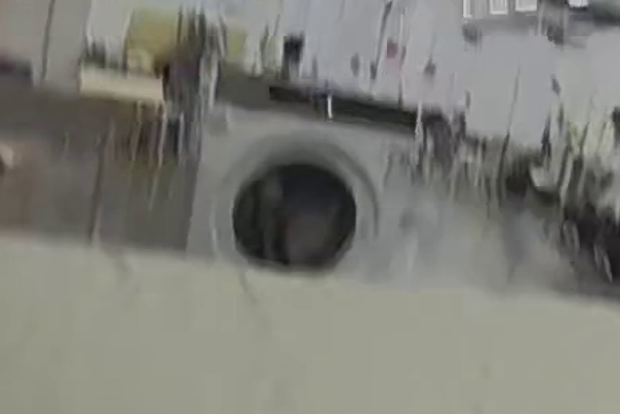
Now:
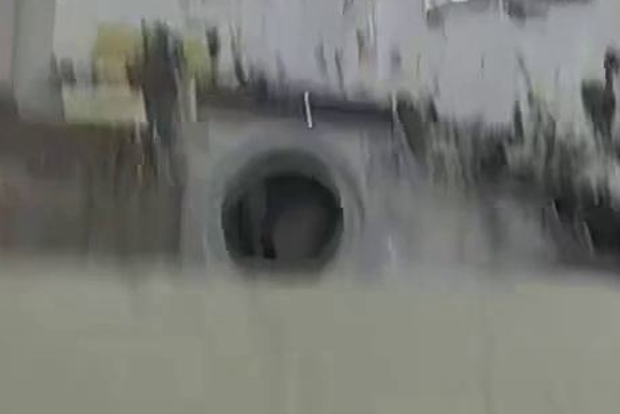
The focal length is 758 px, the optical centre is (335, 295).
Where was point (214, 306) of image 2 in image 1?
[203, 292]
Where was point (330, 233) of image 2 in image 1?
[343, 234]
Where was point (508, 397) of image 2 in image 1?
out of view
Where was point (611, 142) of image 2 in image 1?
out of view
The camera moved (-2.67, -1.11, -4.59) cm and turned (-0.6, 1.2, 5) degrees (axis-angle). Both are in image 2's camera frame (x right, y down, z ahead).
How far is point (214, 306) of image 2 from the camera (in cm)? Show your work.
Same point in image 1: (203, 292)
Lens distortion: small
With the camera's turn undone = (203, 292) rotated by (0.6, -1.2, -5) degrees = (186, 296)
Shift in x = 186 - 214 = -28 px
Pixels from centre = 186 - 335 = -149 px
Depth = (focal length · move right - pixels from centre · move ahead) / shift = (758 · (-2.67) - (-149) · (-4.59)) / (-28) = (-2023.86 - 683.91) / (-28) = -2707.77 / (-28) = 96.7 cm
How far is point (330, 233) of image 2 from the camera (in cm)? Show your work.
Same point in image 1: (343, 234)
Lens distortion: small
With the camera's turn undone = (343, 234) rotated by (0.6, -1.2, -5) degrees = (321, 226)
Shift in x = 321 - 330 = -9 px, too small to triangulate
Estimated depth ≈ 225.5 cm
